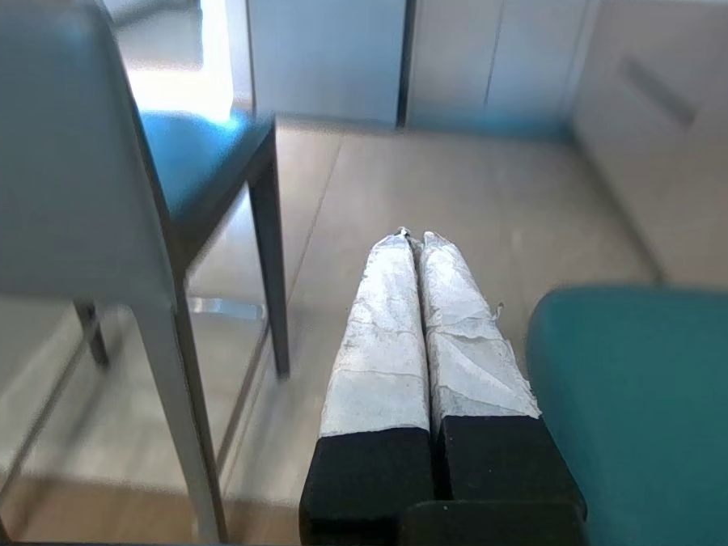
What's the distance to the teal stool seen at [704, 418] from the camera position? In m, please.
0.314 m
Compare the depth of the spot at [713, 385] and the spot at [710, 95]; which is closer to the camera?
The spot at [713, 385]
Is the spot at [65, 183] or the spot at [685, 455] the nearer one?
The spot at [685, 455]
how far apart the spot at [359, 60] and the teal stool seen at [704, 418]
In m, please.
2.060 m
